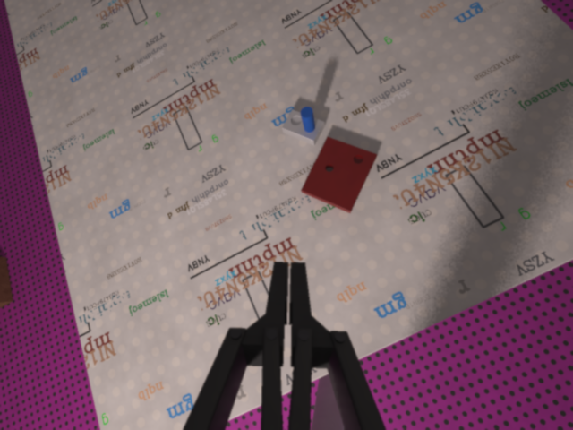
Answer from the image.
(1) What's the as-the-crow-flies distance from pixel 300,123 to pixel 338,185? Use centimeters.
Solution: 13
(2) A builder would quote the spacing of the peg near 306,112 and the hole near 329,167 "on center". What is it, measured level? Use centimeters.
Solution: 8
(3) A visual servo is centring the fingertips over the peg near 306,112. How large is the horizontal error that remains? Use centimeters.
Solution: 23
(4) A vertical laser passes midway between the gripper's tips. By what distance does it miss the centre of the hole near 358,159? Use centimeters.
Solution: 18
